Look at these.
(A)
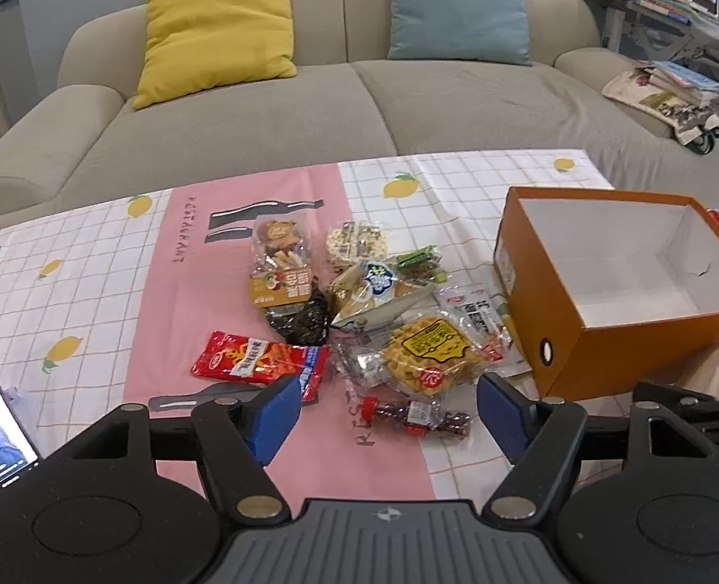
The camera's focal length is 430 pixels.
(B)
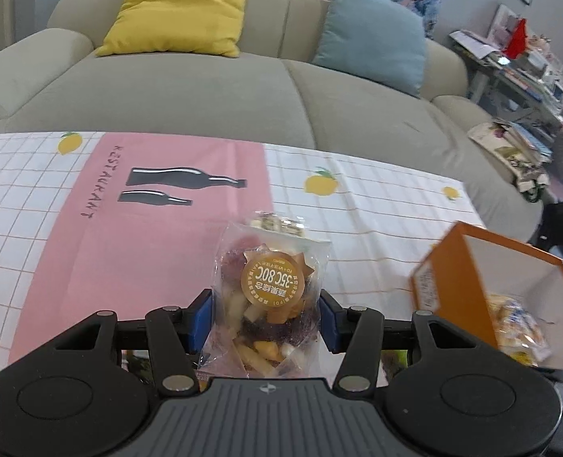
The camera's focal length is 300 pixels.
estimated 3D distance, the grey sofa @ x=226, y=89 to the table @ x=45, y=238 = 50.7 cm
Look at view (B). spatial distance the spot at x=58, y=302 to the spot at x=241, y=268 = 23.4 cm
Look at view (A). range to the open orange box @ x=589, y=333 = 30.4 cm
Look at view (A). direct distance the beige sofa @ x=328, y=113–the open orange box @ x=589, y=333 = 72.7 cm
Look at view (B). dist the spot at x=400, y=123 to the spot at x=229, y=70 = 48.4 cm
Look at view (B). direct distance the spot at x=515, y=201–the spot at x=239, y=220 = 95.5 cm
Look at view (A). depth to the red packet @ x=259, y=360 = 42.1 cm
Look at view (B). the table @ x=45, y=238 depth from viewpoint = 27.7 cm
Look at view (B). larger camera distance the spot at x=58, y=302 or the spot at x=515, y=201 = the spot at x=515, y=201
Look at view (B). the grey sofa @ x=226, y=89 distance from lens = 62.7 cm
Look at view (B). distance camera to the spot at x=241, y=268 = 14.2 cm
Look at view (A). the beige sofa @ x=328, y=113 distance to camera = 85.3 cm
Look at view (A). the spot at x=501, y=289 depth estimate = 49.3 cm
